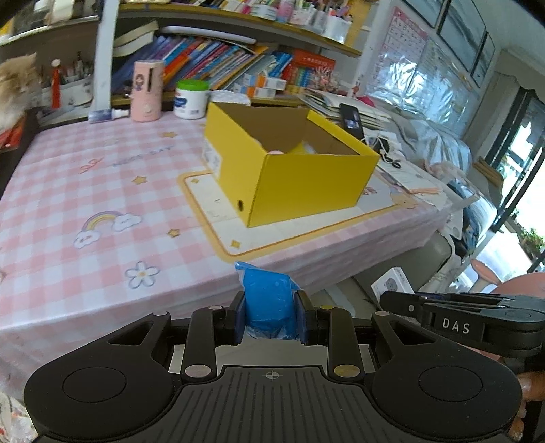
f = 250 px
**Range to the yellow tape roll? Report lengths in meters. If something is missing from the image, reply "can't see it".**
can't see it

**Where in the image can you see the green lid? If something is missing from the image, reply "can't see it".**
(193, 85)

**Report the depth value at the pink cylinder. Report lengths in meters. If something is missing from the image, reply "can't see it".**
0.486 meters

